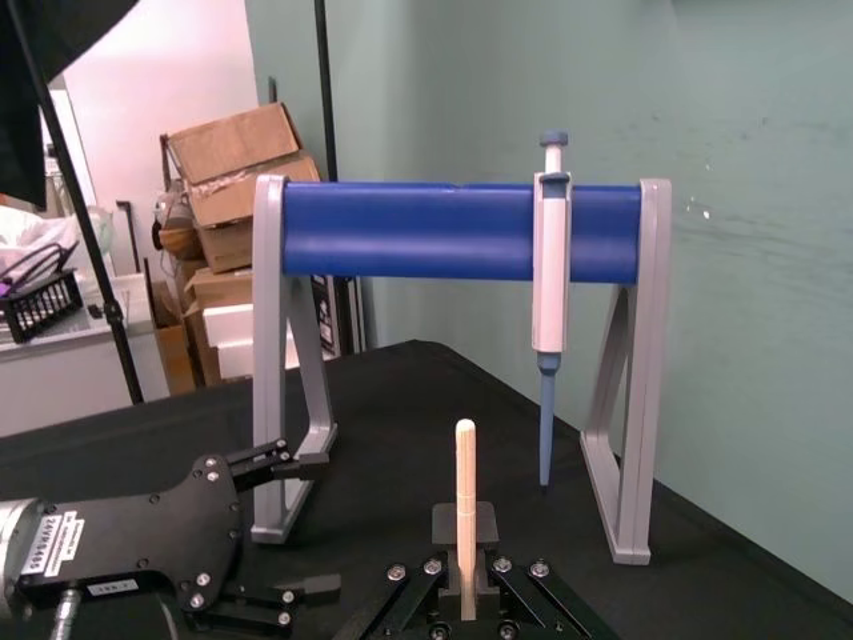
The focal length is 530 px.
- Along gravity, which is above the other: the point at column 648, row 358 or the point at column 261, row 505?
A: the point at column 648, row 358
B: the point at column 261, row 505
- A
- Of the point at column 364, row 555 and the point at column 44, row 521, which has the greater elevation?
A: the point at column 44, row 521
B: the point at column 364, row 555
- A
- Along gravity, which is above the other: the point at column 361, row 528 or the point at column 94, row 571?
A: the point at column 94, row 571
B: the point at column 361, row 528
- A
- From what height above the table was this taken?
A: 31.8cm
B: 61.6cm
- A
